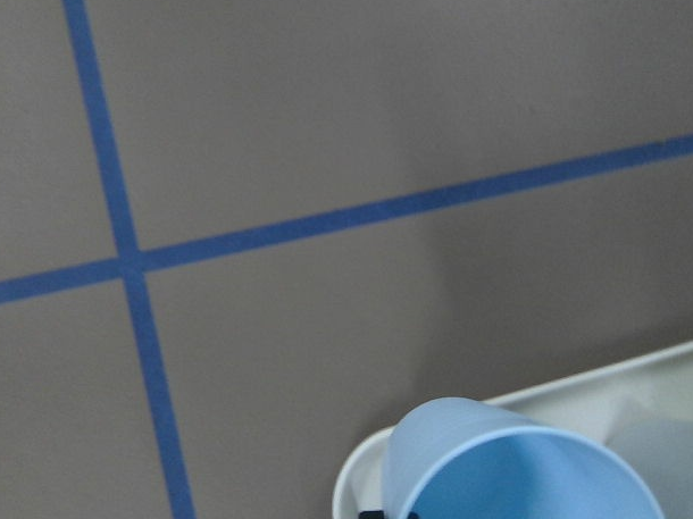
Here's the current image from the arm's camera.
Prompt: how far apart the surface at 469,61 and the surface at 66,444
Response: 30 centimetres

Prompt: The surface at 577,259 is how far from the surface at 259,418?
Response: 19 centimetres

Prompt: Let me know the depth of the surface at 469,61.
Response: 31 centimetres

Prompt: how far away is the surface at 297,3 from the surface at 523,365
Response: 24 centimetres

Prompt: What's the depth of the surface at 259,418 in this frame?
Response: 27 centimetres

